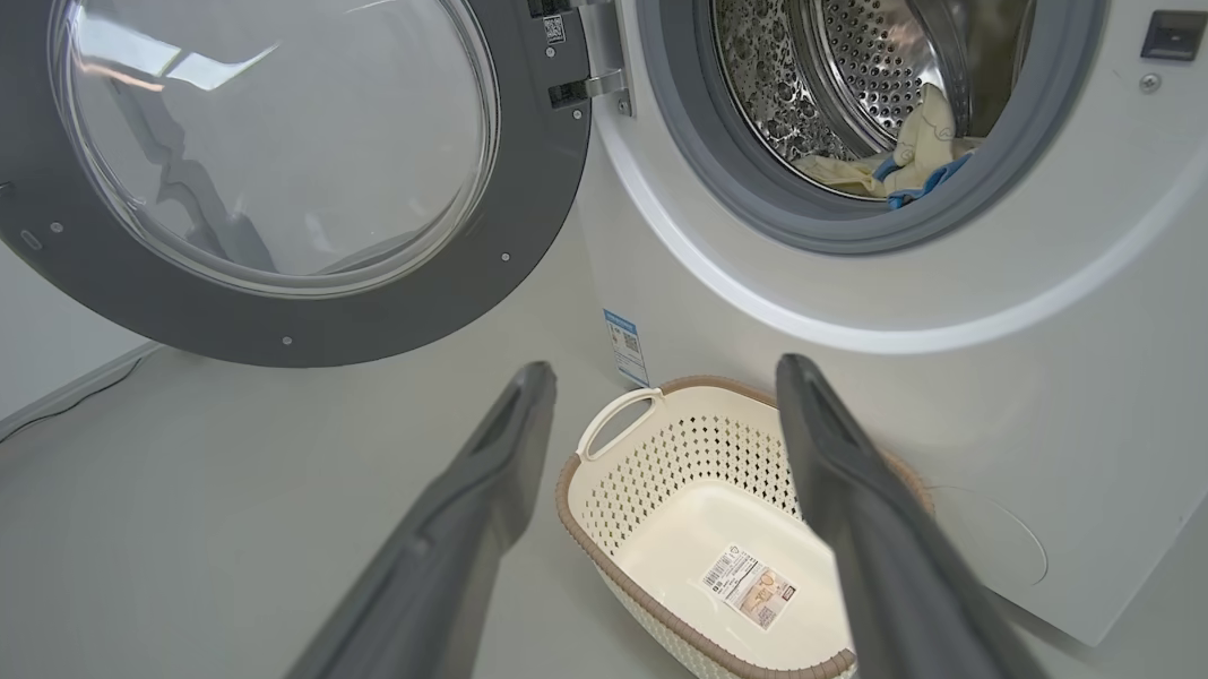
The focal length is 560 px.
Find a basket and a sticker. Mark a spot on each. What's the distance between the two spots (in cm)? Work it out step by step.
Basket: at (706, 551), depth ~ 56.0 cm
Sticker: at (745, 583), depth ~ 52.8 cm
Gap in the image plane ~ 3.8 cm
Depth gap = 56.0 - 52.8 = 3.2 cm
Distance = sqrt(gap in the image plane**2 + depth gap**2) = sqrt(3.8**2 + 3.2**2) = 5.0 cm
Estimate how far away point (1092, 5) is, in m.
0.254
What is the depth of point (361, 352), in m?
0.506
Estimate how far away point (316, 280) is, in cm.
45.4
